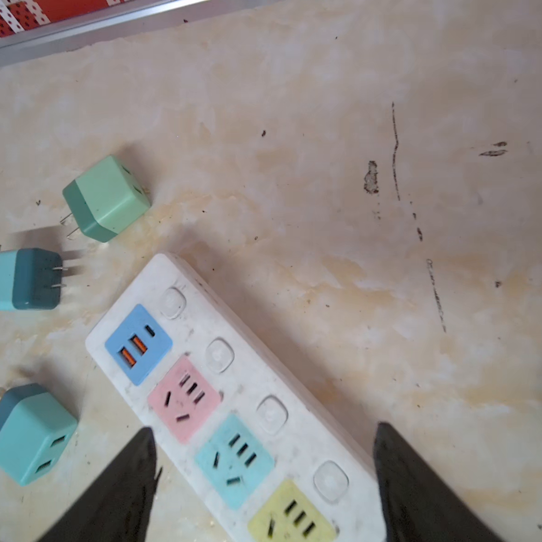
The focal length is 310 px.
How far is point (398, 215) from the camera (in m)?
0.201
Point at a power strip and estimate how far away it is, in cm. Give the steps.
Location: (247, 378)
Opposite edges: (187, 482), (296, 379)
Size in pixels = sqrt((296 - 187)**2 + (482 - 379)**2) = 150 px
True size ~ 8.2 cm
Depth = focal length * true size / size in pixels = 310 * 8.2 / 150 = 16.9 cm
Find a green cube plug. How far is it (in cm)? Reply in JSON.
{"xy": [105, 199], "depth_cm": 21.3}
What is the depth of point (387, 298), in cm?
19.5
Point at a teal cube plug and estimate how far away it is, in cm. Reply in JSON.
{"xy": [21, 278], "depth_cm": 21.6}
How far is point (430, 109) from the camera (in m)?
0.207
